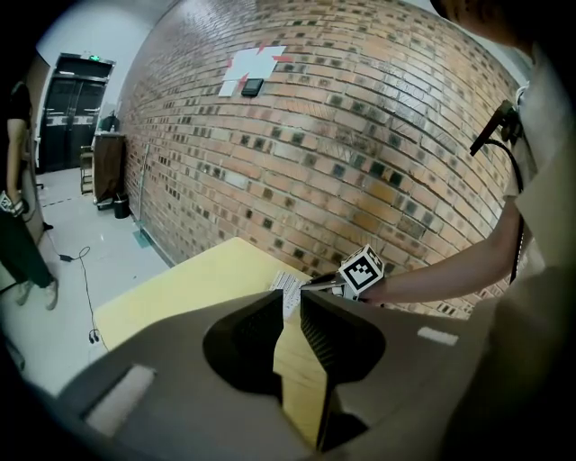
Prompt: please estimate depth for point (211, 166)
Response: ~59.0cm.

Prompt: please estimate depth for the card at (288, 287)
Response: ~34.9cm.

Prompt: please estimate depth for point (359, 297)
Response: ~26.2cm.

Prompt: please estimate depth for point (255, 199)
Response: ~56.4cm.

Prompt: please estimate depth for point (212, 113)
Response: ~51.3cm.

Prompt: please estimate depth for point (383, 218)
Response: ~43.0cm.

